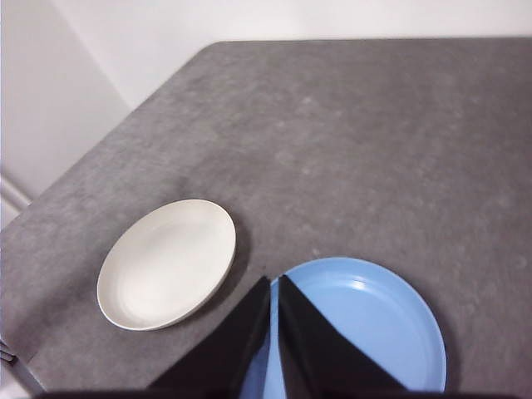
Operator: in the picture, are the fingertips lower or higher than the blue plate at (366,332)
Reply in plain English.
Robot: In the picture, the fingertips appear higher than the blue plate at (366,332).
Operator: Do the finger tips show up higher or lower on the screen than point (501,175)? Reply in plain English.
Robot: The finger tips are lower in the photo.
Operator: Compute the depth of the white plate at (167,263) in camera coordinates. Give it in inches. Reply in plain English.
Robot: Maybe 20.4 inches.
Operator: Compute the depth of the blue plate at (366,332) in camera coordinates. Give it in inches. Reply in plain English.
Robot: Maybe 14.6 inches.
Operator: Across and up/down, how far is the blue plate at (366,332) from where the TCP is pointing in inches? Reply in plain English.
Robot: Shift 3.6 inches to the right and 7.3 inches down.
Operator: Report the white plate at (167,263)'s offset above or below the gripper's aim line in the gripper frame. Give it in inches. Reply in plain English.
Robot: In the gripper frame, the vertical correction needed to align with the white plate at (167,263) is 7.9 inches down.
